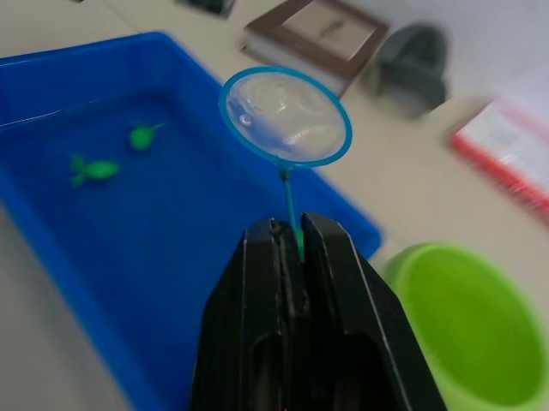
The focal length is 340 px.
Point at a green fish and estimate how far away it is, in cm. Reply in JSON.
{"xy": [98, 170], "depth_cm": 26.3}
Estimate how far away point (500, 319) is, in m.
0.24
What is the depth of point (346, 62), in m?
0.46
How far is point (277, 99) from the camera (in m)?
0.18
